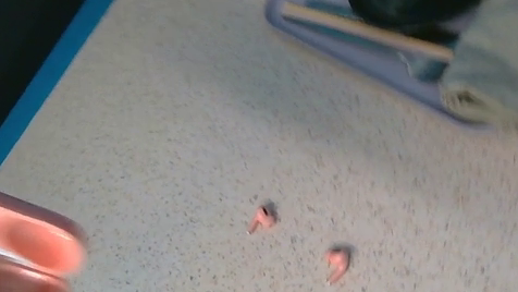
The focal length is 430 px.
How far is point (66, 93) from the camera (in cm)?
59.4
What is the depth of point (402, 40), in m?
0.41
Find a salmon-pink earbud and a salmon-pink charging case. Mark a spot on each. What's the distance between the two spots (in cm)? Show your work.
Salmon-pink earbud: at (337, 256), depth ≈ 37.1 cm
Salmon-pink charging case: at (17, 248), depth ≈ 15.2 cm
Difference in the image plane ≈ 13.4 cm
Depth difference = 37.1 − 15.2 = 21.9 cm
Total distance = √(difference in the image plane² + depth difference²) = √(13.4² + 21.9²) = 25.7 cm
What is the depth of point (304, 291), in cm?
38.7
